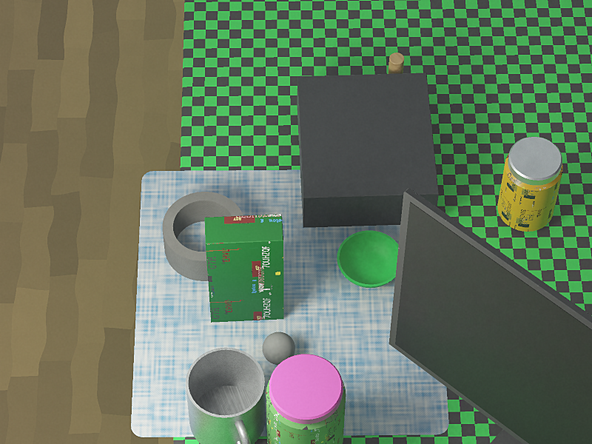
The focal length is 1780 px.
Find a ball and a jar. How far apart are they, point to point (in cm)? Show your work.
Ball: at (278, 348), depth: about 211.9 cm
Jar: at (530, 183), depth: about 216.6 cm
Gap in the image plane: about 36.4 cm
Depth gap = 216.6 - 211.9 = 4.7 cm
Distance = sqrt(gap in the image plane^2 + depth gap^2) = sqrt(36.4^2 + 4.7^2) = 36.7 cm
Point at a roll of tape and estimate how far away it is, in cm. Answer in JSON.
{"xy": [186, 217], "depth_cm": 223.9}
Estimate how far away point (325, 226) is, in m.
2.256
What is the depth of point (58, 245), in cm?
312.3
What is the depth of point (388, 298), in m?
2.201
